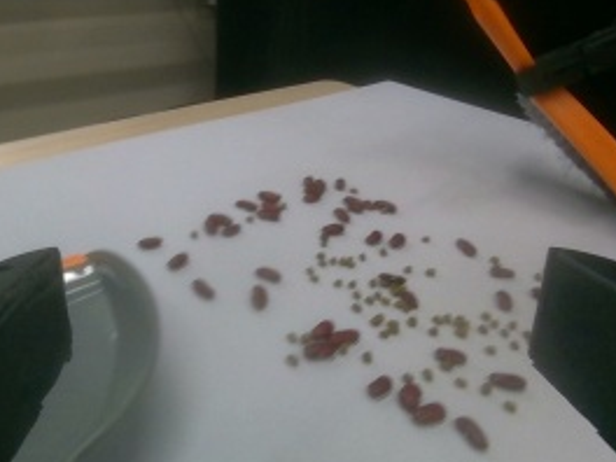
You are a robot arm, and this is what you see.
**Question:** Report the depth value at the spot at (211, 148).
**Answer:** ~44.7 centimetres

**Question:** Check whether the spot at (428, 442) lies at a greater depth than the spot at (579, 143).
**Answer:** no

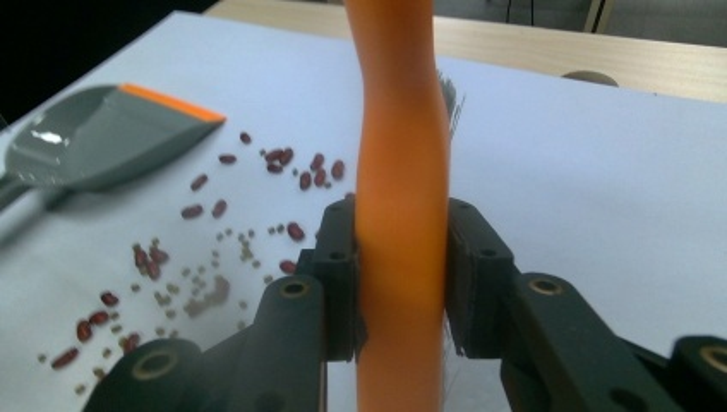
**Question:** Report the depth value at the spot at (297, 131).
**Answer:** ~32.4 centimetres

**Question:** Check whether the spot at (124, 217) lies at a greater depth than the spot at (434, 237).
**Answer:** yes

